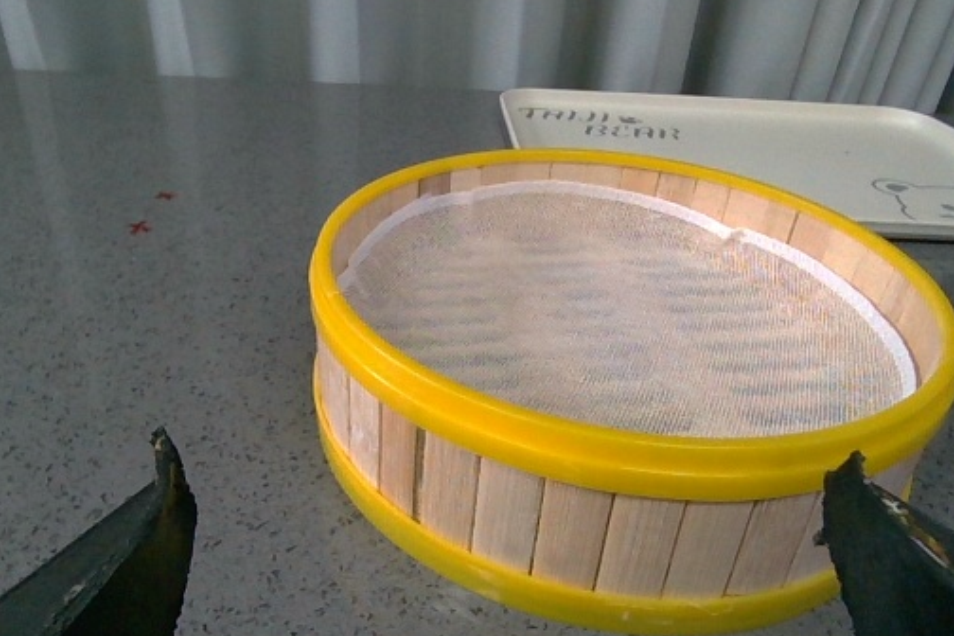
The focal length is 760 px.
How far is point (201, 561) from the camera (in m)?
0.224
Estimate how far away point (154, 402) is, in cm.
28.8
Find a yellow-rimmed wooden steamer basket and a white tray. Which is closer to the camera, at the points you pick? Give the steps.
Yellow-rimmed wooden steamer basket: pixel (580, 521), depth ≈ 19.1 cm
White tray: pixel (903, 175), depth ≈ 56.4 cm
Comparison: 19.1 < 56.4
Closer: yellow-rimmed wooden steamer basket
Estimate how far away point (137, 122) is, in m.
0.599
